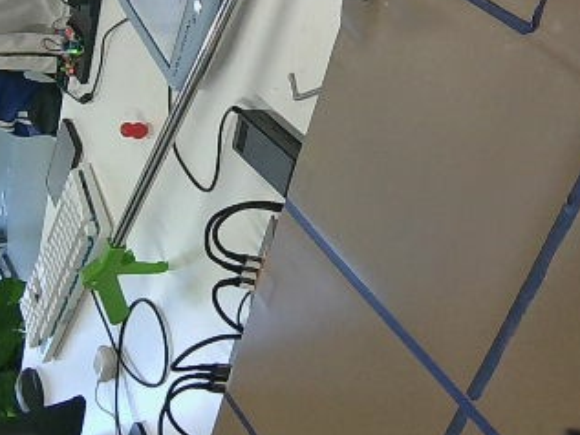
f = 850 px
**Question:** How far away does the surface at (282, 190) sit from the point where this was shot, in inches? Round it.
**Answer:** 33 in

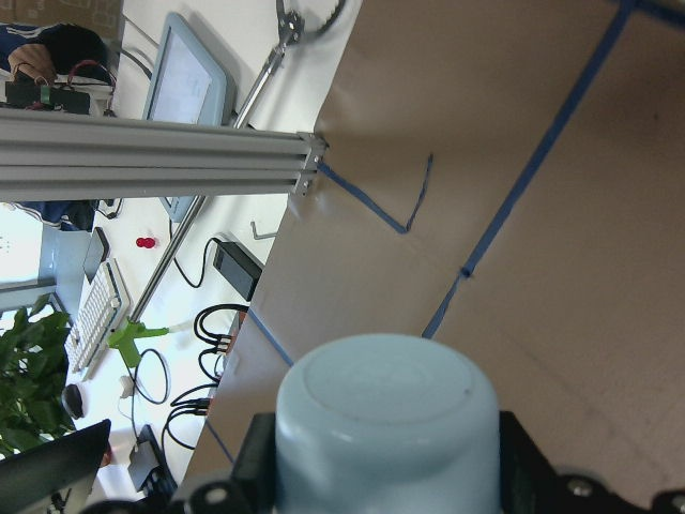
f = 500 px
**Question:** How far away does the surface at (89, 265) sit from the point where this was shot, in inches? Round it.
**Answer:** 50 in

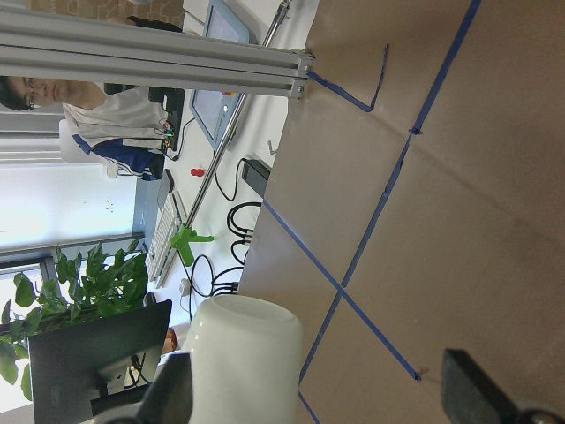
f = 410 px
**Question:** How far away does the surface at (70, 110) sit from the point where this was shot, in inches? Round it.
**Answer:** 57 in

